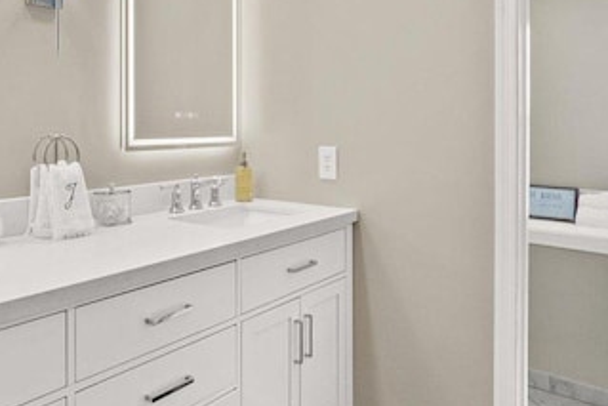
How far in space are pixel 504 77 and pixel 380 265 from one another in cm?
79

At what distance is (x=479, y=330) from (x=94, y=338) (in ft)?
4.17

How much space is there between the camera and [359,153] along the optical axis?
2.26 metres

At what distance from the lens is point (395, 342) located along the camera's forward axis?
223 cm

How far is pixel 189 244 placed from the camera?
162 centimetres

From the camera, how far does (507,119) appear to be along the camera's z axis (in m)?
1.89

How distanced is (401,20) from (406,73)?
0.62 ft

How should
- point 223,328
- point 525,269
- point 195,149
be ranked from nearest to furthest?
point 223,328 → point 525,269 → point 195,149

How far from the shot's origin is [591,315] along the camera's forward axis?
2.78 metres

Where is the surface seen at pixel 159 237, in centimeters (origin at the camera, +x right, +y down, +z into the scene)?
(-43, 10, 173)

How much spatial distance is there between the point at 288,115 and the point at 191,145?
1.37ft

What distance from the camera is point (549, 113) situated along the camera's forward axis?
15.0 feet

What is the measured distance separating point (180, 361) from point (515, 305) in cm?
105

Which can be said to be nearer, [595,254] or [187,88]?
[187,88]

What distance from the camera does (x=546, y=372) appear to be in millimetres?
2955

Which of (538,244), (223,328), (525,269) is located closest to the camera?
(223,328)

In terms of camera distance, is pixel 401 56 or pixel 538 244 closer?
pixel 401 56

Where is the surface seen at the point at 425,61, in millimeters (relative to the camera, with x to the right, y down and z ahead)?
(409, -486, 2066)

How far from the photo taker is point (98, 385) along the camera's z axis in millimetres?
1299

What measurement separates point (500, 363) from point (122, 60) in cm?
160

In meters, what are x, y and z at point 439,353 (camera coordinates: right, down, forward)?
(0.45, 0.51, 2.13)

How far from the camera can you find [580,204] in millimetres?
4281

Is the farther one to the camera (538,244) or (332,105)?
(538,244)
